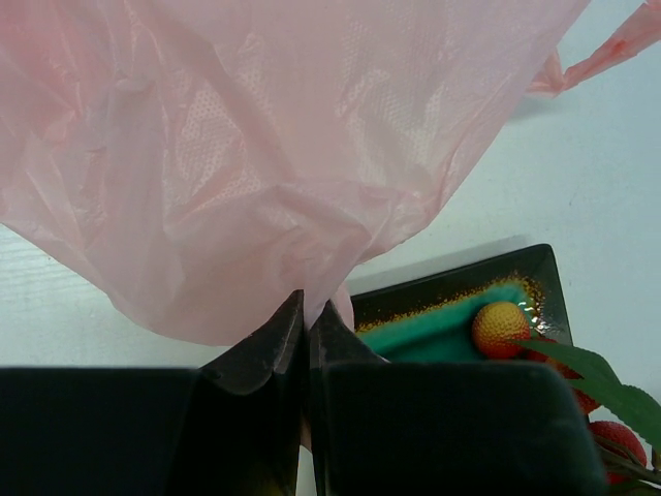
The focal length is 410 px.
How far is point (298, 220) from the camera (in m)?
0.192
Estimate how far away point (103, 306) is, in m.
0.222
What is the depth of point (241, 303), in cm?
20.2
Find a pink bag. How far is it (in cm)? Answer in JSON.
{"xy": [212, 155], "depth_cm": 21.8}
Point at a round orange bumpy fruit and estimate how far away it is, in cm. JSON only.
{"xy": [501, 322], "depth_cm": 27.5}
